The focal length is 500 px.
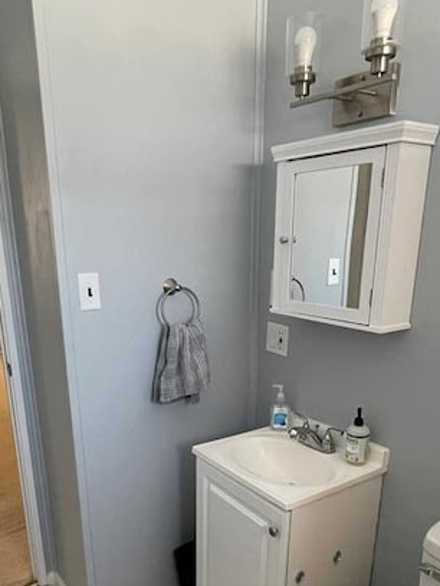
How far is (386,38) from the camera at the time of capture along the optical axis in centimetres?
138

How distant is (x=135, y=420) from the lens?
173 centimetres

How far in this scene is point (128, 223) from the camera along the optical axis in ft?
5.48

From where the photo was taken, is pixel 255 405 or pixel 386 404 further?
pixel 255 405

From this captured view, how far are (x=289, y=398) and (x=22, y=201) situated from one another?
1164mm

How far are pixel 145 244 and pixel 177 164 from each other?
284mm

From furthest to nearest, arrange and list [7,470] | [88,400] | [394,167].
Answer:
1. [7,470]
2. [88,400]
3. [394,167]

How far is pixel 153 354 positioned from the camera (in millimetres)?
1747

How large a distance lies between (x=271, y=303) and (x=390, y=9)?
0.82m

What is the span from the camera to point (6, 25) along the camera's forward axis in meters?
1.68

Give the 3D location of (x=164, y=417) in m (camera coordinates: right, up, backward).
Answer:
(-0.21, -0.47, -1.80)

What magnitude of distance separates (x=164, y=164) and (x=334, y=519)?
1.23 metres

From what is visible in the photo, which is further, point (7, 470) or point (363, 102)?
point (7, 470)

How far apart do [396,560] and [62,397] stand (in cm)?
121

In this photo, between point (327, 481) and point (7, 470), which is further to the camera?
point (7, 470)

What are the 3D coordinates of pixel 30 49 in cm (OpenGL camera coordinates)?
(-53, 64, -153)

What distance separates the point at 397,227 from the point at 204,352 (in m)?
0.77

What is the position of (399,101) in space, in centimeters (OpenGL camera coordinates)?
(47, 48, -150)

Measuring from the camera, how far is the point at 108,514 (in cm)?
167

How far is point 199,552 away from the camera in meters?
1.63

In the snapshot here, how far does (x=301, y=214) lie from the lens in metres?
1.65

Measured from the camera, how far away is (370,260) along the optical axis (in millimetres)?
1424

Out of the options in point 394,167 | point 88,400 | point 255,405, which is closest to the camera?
point 394,167
